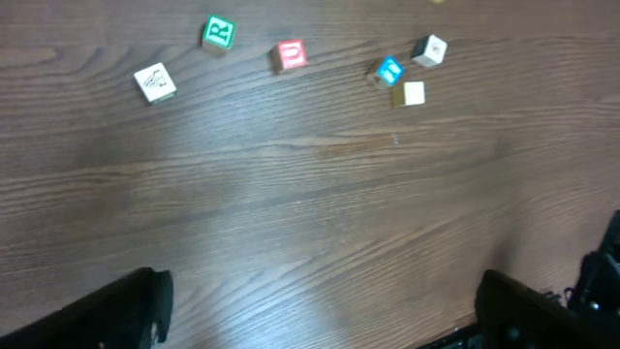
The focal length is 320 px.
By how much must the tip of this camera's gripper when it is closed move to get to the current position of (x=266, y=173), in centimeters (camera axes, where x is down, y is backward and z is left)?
(-3.6, -30.5, 5.4)

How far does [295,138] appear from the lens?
0.409 metres

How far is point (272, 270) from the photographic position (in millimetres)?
416

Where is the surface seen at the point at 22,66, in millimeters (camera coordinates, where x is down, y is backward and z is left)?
(-106, -304, 280)

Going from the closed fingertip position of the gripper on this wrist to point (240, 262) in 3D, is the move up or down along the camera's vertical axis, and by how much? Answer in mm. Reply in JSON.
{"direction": "down", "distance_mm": 77}

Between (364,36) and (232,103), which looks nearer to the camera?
(232,103)

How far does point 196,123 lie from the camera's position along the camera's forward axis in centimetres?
36.5

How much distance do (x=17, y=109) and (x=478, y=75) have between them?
0.603 m

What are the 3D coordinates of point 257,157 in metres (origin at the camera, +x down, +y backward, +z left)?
(-0.022, -0.394, 0.066)

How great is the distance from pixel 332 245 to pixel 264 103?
0.215m

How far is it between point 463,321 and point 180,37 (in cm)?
62.0

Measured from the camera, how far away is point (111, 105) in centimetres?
33.3

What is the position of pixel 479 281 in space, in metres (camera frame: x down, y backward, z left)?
(0.190, -0.557, -0.301)

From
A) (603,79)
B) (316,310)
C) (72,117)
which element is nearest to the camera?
(72,117)

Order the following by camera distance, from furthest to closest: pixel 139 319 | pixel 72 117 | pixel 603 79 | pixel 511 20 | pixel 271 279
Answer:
1. pixel 603 79
2. pixel 511 20
3. pixel 271 279
4. pixel 72 117
5. pixel 139 319

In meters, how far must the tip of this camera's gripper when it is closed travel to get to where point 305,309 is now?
0.377

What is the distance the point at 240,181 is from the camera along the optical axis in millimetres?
390

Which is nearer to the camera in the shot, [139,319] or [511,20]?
[139,319]

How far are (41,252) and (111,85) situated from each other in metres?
0.188

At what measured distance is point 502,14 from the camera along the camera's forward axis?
0.513 metres

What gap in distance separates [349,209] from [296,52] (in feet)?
0.722

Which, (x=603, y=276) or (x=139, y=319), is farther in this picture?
(x=603, y=276)

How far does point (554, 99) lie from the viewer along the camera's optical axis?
57.9 cm

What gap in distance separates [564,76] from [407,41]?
358mm

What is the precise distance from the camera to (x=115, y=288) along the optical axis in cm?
7.6

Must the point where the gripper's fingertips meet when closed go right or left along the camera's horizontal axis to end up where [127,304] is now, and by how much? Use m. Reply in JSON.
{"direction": "left", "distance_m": 0.045}

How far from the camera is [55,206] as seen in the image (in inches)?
12.74
